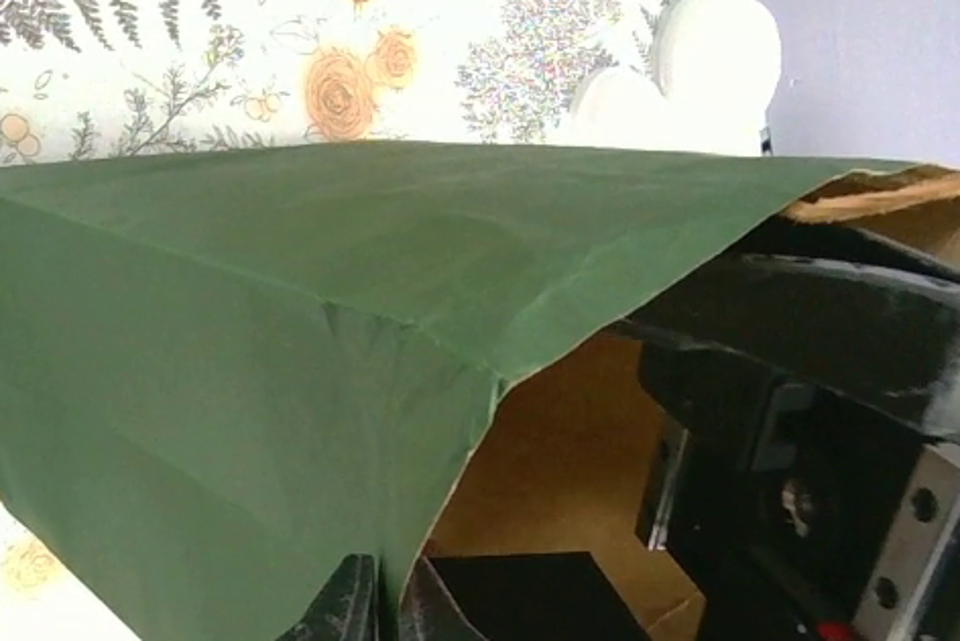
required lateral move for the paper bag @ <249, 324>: left
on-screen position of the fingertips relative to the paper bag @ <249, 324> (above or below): below
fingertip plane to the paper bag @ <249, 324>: 0.03 m
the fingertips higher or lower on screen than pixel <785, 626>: higher
